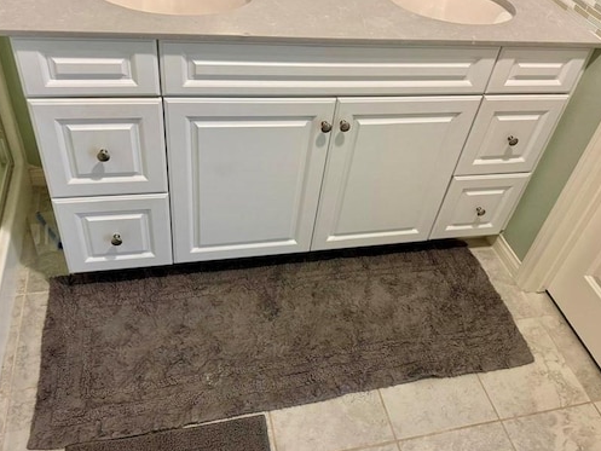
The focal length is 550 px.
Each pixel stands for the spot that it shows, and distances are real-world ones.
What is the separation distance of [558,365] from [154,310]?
4.00 ft

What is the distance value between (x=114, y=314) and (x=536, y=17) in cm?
144

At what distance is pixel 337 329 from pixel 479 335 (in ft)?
1.45

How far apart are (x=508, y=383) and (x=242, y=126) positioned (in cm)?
104

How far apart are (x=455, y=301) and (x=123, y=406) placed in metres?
1.04

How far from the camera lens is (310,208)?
1.61m

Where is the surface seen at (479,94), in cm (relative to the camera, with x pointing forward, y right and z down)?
(147, 49, -35)

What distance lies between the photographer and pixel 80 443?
133cm

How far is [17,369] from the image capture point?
1460 mm

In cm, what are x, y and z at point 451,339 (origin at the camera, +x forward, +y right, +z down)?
(165, 46, 35)

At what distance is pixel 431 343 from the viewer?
5.35ft

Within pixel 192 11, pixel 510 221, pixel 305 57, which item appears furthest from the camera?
pixel 510 221

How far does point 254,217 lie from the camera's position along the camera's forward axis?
1592 millimetres

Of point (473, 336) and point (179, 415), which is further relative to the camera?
point (473, 336)

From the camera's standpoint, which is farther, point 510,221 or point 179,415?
point 510,221

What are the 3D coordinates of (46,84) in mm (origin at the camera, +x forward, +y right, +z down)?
(1199, -543, -303)

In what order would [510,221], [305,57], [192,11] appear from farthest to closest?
1. [510,221]
2. [192,11]
3. [305,57]

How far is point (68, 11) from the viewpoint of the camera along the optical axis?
1.18 metres

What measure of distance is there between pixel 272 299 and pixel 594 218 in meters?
0.98

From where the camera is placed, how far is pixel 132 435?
1350 mm

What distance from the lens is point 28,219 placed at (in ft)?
6.05

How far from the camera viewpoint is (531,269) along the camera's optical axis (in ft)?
5.85

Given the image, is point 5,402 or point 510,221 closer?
point 5,402
